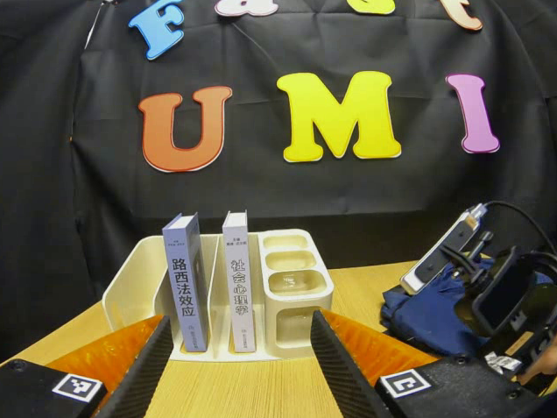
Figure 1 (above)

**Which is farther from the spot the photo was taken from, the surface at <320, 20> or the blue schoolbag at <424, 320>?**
The surface at <320, 20>.

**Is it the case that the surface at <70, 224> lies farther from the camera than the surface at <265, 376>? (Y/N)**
Y.

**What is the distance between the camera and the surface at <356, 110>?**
735 millimetres.

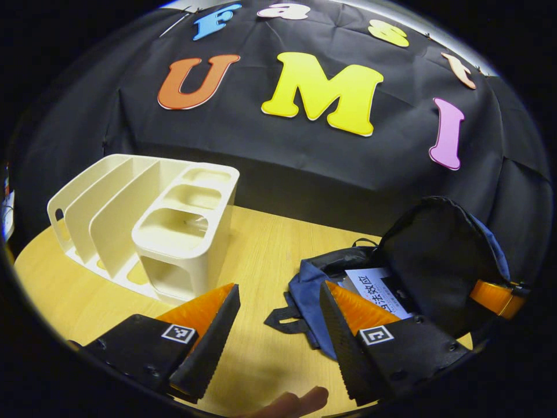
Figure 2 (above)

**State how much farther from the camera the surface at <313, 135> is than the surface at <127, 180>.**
190 millimetres.

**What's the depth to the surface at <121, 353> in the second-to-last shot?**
90 millimetres.

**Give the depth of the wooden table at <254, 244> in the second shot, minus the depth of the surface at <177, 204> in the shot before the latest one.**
-370 millimetres.

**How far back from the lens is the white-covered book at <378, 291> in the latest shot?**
252 millimetres.

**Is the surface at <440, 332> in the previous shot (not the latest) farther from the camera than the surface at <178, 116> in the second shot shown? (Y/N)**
N.

